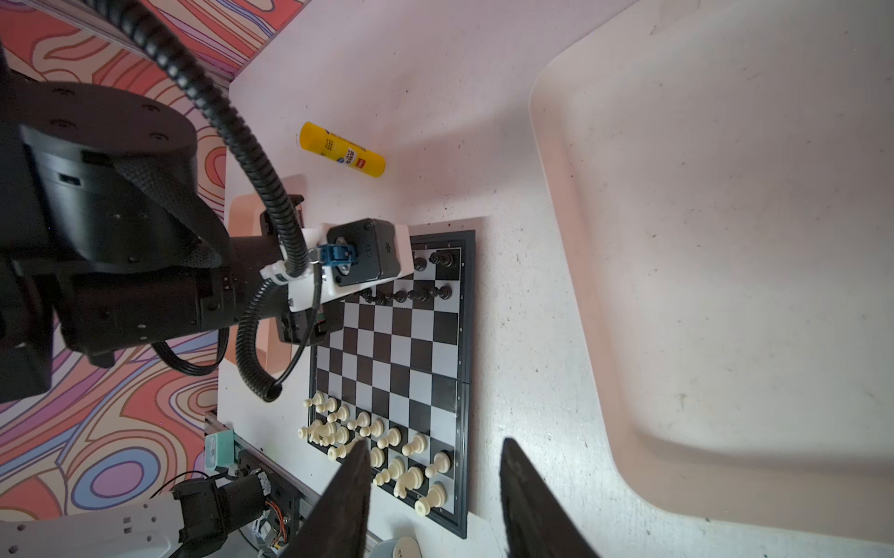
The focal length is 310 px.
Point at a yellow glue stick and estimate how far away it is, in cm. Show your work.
Position in the image: (318, 140)
Edges: (300, 132), (383, 170)
Span in pixels = √((383 - 300)² + (170 - 132)²) = 91 px
Actual span ≈ 9.7 cm
Depth = focal length · actual span / span in pixels = 310 · 9.7 / 91 = 33.0 cm
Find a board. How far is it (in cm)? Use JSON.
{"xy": [392, 365], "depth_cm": 32.8}
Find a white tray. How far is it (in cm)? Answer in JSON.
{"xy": [712, 117], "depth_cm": 19.3}
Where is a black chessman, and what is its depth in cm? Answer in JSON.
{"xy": [442, 258], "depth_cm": 28.9}
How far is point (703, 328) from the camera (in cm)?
19.1
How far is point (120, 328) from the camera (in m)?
0.168
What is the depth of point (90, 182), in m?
0.126
